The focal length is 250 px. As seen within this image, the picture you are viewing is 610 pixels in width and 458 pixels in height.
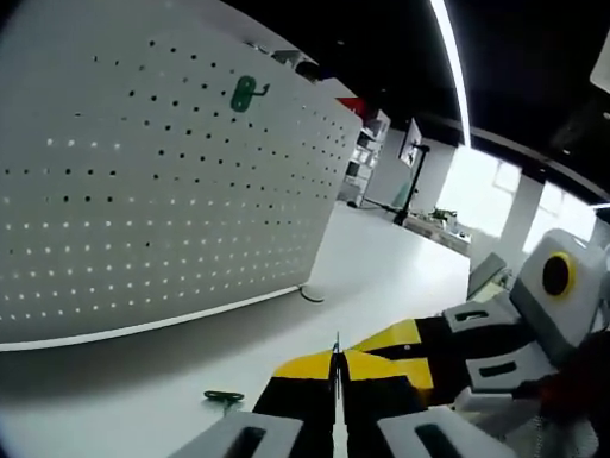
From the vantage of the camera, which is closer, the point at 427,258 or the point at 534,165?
the point at 427,258

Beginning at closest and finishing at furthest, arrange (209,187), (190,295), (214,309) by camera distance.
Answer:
(209,187) < (190,295) < (214,309)

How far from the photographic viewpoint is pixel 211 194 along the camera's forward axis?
11.42 inches

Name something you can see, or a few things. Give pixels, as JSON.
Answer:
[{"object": "white desk", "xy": [95, 412]}]

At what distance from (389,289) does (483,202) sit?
4.971m

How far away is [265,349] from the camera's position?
1.085 feet

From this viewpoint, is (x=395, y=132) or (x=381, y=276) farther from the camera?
(x=395, y=132)

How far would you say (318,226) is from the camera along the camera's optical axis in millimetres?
492

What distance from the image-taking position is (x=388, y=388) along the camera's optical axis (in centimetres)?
6.4

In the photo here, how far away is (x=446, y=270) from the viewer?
1.031 m

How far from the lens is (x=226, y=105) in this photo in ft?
0.827

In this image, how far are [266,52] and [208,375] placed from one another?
2.897 metres

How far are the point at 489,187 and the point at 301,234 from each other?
17.588 ft

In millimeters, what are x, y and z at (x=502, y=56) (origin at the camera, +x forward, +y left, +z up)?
(1632, -2111, 1972)

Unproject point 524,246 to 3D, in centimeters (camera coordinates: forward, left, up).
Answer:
(366.0, -443.9, -35.9)

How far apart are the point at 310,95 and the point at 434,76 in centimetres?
367.0

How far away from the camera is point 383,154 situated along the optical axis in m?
5.203

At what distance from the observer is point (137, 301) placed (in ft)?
0.841
